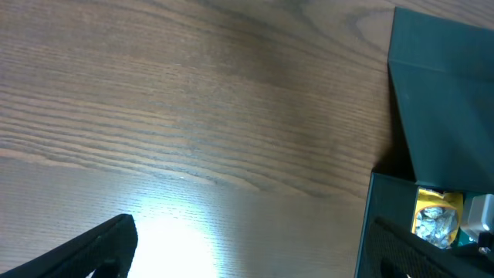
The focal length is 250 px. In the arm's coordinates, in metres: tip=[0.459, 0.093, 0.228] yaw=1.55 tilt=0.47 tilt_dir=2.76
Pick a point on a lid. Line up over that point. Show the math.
Lid: pixel (441, 49)
Spot straight below the gripper: (216, 161)
Offset right in the picture ≈ 0.338 m
Offset up in the picture ≈ 0.168 m
Picture right, in the arm's axes = (cos(yaw), sin(yaw)) = (cos(1.55), sin(1.55)) = (0.021, 1.000)
Picture up, in the arm's axes = (-sin(yaw), cos(yaw)) = (-1.000, 0.021)
Move = offset right × picture right + offset up × picture up = 0.338 × (0.021, 1.000) + 0.168 × (-1.000, 0.021) = (-0.161, 0.342) m
Goal = tip + move = (0.459, 0.093) + (-0.161, 0.342) = (0.298, 0.435) m
Length of the move = √((-0.161)² + 0.342²) = 0.378 m
Lined up to begin with (within 0.02 m)? 0.378 ≥ 0.02, so no
